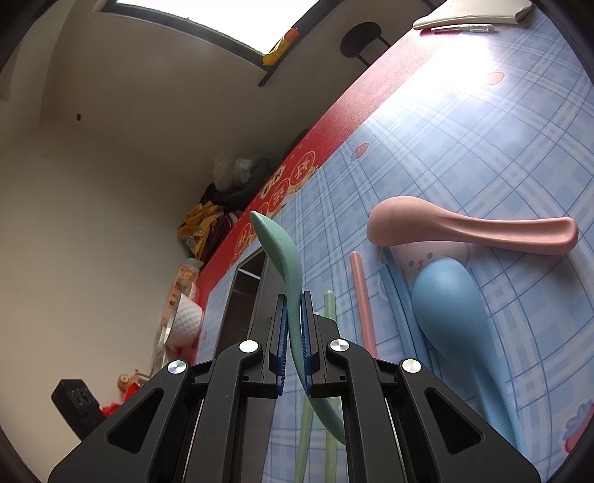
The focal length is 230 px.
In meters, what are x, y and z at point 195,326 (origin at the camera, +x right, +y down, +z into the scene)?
(-0.235, 0.190, 0.494)

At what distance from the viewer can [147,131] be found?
42.15 inches

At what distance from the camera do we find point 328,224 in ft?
0.782

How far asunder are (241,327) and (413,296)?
0.706 ft

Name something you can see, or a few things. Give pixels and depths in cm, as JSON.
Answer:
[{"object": "pink spoon", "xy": [472, 232], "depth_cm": 9.4}, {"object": "green spoon", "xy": [277, 253], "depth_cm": 12.1}, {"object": "blue spoon", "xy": [451, 308], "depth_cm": 8.1}]

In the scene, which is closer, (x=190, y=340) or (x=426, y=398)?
(x=426, y=398)

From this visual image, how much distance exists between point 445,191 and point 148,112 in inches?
58.77

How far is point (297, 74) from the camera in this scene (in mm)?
891

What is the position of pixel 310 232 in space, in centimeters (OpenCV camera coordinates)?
(2.1, -1.7, 26.2)

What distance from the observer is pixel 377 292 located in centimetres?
14.6

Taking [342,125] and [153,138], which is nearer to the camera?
[342,125]

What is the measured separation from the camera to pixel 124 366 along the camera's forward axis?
581 mm

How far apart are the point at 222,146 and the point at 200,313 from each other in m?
0.993

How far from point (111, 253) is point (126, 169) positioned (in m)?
0.614

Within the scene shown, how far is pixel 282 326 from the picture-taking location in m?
0.094

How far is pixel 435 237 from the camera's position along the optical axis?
0.367 feet

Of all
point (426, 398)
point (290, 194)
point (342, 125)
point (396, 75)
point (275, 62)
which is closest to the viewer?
point (426, 398)

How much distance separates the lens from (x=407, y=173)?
0.547 feet
